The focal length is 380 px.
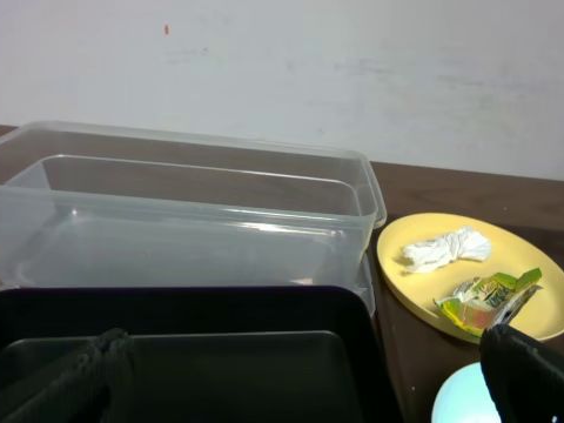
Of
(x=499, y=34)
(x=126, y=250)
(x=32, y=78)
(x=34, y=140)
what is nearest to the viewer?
(x=126, y=250)

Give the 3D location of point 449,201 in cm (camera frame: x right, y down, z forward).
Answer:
(22.9, -1.4, 50.7)

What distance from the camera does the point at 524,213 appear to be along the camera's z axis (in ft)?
1.629

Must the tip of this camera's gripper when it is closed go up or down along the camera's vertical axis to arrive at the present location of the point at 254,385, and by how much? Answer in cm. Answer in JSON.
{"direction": "down", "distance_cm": 8.6}

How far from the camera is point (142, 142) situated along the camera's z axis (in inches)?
15.01

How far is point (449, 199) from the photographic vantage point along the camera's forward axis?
51.4cm

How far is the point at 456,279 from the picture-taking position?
36.6 centimetres

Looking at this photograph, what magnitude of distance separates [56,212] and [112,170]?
12.5 centimetres

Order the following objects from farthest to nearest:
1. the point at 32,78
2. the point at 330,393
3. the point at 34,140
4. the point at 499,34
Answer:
the point at 32,78 > the point at 499,34 > the point at 34,140 > the point at 330,393

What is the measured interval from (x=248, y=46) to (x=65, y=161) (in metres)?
0.285

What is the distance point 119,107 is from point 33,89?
12.8 centimetres

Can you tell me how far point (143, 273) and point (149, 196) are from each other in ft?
0.397

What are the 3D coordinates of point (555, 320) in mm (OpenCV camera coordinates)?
(239, 95, 316)

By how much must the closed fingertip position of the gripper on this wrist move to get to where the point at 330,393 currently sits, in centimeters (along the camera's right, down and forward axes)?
(2.9, 9.1, 16.6)

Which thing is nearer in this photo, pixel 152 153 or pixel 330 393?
pixel 330 393

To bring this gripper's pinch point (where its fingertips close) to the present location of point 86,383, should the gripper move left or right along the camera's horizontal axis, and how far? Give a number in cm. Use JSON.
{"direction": "left", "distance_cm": 4.4}

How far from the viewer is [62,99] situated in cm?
59.6

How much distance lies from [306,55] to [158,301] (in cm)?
39.7

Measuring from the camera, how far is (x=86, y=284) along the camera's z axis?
12.68 inches

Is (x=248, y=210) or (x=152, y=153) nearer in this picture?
(x=248, y=210)

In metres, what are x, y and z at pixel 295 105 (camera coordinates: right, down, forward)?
(0.021, -0.158, 0.569)

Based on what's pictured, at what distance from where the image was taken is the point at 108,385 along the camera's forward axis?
86 mm

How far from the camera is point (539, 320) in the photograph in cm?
32.2

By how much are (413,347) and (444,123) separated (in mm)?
390

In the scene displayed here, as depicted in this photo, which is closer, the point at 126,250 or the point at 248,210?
the point at 248,210

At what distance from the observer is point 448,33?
50.3cm

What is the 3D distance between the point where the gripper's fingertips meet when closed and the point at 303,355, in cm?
20.5
